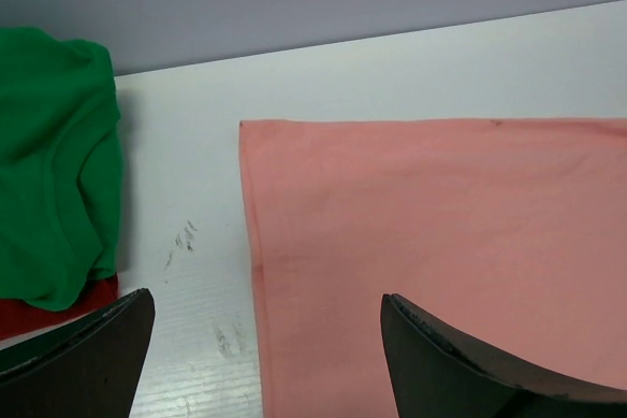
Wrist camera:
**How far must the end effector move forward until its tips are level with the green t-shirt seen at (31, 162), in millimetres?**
Around 138 mm to go.

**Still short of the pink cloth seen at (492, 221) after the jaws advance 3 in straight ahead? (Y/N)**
Y

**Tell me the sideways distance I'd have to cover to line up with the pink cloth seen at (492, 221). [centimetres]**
17.7 cm to the right.

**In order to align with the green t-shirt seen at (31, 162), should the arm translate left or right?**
Left, judging by the image.

